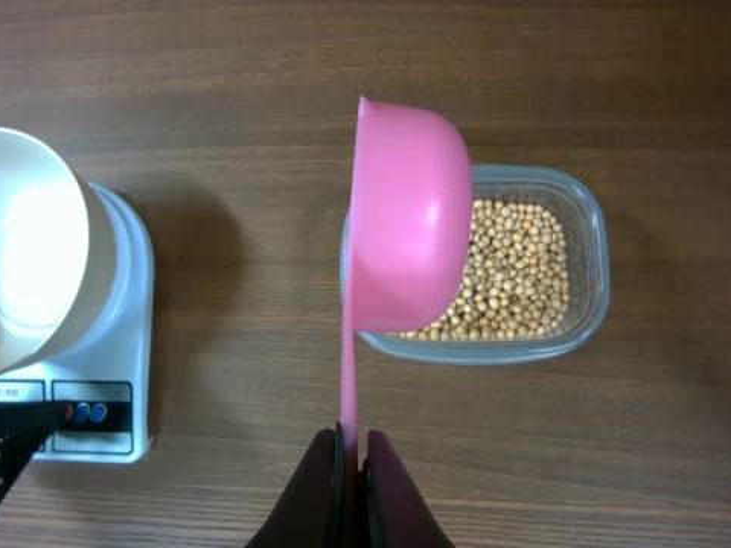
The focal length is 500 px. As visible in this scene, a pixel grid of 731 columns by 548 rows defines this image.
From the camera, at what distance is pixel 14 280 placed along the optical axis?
36.9 cm

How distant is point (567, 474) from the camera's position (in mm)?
347

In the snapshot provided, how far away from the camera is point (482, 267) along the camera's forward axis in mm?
331

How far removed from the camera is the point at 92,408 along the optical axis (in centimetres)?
36.8

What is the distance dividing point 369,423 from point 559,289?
0.165m

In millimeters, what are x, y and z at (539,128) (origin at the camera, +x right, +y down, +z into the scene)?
(136, -114, 388)

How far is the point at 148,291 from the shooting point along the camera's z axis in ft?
1.253

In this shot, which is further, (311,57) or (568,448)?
(311,57)

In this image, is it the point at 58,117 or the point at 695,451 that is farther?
the point at 58,117

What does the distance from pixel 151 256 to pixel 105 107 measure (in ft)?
0.500

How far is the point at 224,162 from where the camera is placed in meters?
0.409

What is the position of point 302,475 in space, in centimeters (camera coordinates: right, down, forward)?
(-0.9, 3.0, 7.2)

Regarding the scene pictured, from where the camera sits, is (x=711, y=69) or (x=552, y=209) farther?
(x=711, y=69)

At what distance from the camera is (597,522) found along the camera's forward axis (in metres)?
0.340

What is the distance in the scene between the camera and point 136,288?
1.231 feet

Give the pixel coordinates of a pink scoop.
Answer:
(407,206)

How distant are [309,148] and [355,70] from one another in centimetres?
7.7

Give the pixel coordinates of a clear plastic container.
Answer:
[587, 206]

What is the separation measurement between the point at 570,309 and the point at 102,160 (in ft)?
1.291
